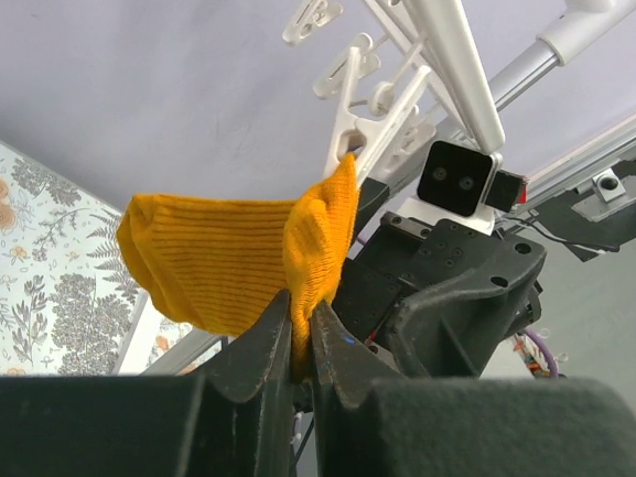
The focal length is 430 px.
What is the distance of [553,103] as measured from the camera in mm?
717

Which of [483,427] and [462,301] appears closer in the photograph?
[483,427]

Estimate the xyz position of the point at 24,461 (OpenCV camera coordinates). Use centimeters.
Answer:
(-2.0, 1.5, 2.9)

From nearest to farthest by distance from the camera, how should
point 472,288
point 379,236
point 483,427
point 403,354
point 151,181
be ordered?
point 483,427, point 403,354, point 472,288, point 379,236, point 151,181

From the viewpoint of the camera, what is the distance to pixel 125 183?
0.659 metres

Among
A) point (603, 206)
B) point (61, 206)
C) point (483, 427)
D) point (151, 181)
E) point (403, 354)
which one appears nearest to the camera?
point (483, 427)

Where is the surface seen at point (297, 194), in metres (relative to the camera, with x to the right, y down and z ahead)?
(-0.036, -0.075, 0.745)

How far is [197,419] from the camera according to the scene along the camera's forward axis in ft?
0.127

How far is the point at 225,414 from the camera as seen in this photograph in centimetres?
4.3

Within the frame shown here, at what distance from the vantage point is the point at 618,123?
2.545ft

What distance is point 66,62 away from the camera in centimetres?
52.5

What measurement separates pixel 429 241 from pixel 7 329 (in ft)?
1.375

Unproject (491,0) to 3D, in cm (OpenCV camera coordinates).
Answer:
(22.4, -30.8, 56.6)

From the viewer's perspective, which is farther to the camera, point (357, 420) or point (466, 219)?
point (466, 219)

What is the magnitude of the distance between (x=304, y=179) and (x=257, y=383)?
665 mm

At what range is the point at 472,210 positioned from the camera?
273 millimetres

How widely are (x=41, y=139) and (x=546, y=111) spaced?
777 millimetres

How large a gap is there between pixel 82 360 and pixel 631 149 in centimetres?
92.4

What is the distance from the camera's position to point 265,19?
0.539 m

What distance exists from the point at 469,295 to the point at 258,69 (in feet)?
1.623

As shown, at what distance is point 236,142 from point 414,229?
1.467 ft

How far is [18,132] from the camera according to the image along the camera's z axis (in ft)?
1.870

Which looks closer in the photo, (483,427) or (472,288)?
(483,427)
